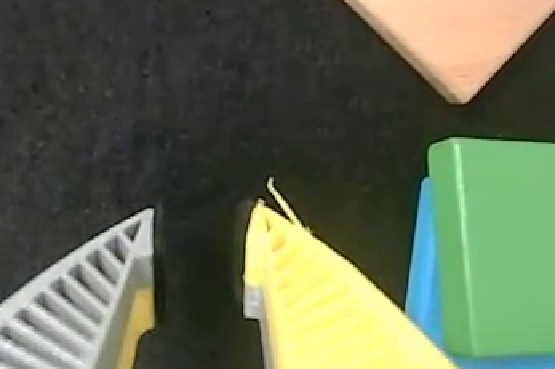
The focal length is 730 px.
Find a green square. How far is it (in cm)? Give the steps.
Position in the image: (531, 245)
Edges: (525, 143), (544, 355)
Span in the image = √((544 − 525)² + (355 − 143)²) = 213 px
Actual span ≈ 3.5 cm
Distance = focal length × actual span ÷ span in the image = 730 × 3.5 ÷ 213 = 12.0 cm
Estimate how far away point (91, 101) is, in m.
0.133
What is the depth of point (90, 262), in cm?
11.2
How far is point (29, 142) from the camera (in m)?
0.134
